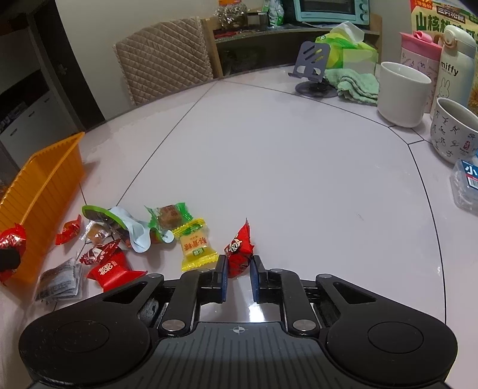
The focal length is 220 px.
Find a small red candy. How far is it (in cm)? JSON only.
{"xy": [239, 251], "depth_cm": 13.9}
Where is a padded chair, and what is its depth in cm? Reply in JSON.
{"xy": [164, 71], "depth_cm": 88.4}
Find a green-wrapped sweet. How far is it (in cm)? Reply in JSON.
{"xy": [167, 217], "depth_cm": 20.3}
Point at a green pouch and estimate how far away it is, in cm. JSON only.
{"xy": [119, 224], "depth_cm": 19.1}
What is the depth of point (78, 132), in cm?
238.7
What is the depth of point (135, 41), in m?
0.742
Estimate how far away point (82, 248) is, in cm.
22.3
